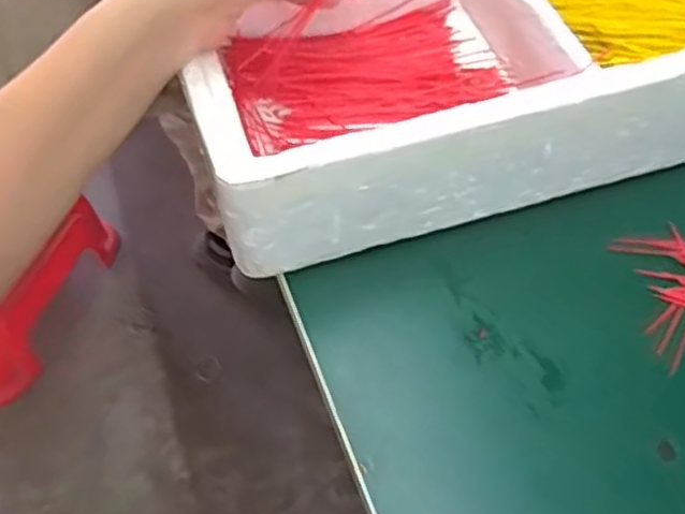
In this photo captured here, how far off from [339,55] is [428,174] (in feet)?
0.407

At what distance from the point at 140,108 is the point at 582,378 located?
249mm

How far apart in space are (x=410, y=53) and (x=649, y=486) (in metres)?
0.270

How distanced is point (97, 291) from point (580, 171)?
1.014 m

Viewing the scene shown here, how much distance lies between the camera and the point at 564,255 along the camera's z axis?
1.313ft

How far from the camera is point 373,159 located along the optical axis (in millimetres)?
347

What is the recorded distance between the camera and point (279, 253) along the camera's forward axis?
37.8cm

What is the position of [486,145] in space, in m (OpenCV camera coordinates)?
(0.068, -0.052, 0.363)

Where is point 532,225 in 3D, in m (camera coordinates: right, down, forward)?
(0.101, -0.016, 0.409)

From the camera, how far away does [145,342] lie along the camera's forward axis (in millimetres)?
1222

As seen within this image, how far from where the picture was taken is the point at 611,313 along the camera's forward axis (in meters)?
0.382

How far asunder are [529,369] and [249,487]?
79.8cm

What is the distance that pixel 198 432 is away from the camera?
45.01 inches

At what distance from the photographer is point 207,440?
1134 mm

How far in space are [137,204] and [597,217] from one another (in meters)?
1.001

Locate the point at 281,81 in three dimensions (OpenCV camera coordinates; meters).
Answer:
(-0.035, -0.101, 0.439)

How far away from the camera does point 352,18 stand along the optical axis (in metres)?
0.469

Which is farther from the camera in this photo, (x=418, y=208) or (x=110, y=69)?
(x=418, y=208)

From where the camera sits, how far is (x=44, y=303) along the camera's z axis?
1.166 m
